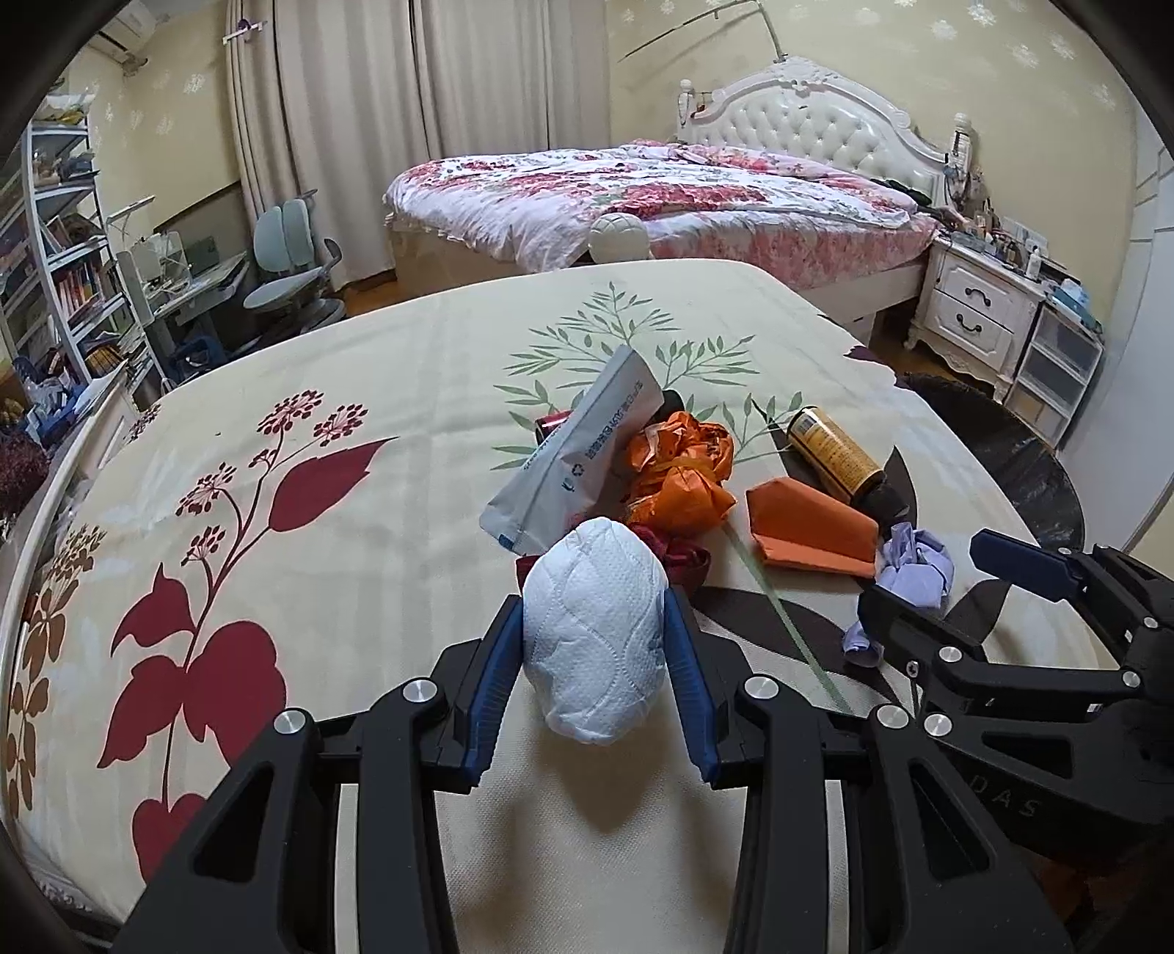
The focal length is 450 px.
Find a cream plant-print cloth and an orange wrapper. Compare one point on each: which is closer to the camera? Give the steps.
Cream plant-print cloth: at (291, 508), depth: about 20.6 cm
Orange wrapper: at (682, 459), depth: about 16.2 cm
Comparison: 16.2 < 20.6
Closer to the camera: orange wrapper
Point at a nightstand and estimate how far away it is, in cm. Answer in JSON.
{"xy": [960, 329], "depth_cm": 129.8}
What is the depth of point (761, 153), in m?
1.416
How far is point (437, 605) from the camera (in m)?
0.164
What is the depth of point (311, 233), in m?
1.749
